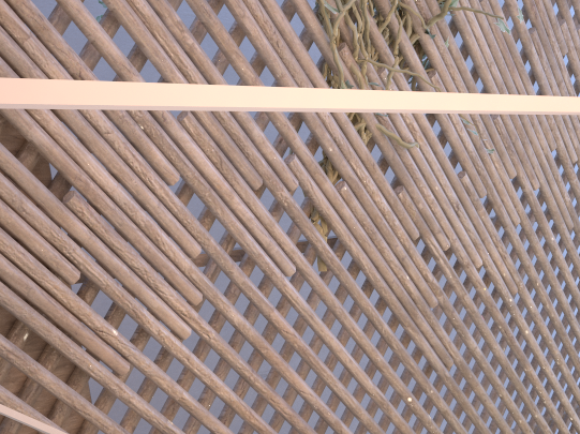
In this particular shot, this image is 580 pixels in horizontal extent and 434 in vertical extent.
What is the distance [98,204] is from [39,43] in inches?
10.9

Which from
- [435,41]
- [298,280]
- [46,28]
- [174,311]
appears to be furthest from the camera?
[435,41]

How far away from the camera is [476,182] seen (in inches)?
113

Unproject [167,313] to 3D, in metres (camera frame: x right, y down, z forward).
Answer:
(-0.27, 0.20, 2.00)

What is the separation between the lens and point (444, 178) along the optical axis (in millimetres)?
2739

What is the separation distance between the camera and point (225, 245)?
221 cm

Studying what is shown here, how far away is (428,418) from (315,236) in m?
0.72

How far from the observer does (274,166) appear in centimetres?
226

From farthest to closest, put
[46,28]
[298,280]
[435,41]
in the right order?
[435,41] → [298,280] → [46,28]

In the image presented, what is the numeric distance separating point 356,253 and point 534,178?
36.5 inches

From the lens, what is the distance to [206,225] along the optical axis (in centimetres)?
217

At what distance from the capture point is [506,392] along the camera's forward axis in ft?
9.89

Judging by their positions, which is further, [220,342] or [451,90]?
[451,90]

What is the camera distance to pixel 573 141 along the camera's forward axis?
3301 mm

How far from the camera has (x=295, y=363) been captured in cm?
416

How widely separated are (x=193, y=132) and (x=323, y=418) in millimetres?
777

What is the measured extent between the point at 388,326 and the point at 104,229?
3.11 feet

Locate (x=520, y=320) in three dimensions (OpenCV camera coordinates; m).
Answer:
(0.78, 0.32, 3.08)

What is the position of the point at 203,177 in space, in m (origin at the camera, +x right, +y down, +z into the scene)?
(-0.19, -0.07, 2.13)

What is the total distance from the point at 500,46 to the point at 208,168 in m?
1.22

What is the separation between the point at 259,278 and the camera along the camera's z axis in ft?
13.3

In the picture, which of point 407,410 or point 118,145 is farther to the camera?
point 407,410
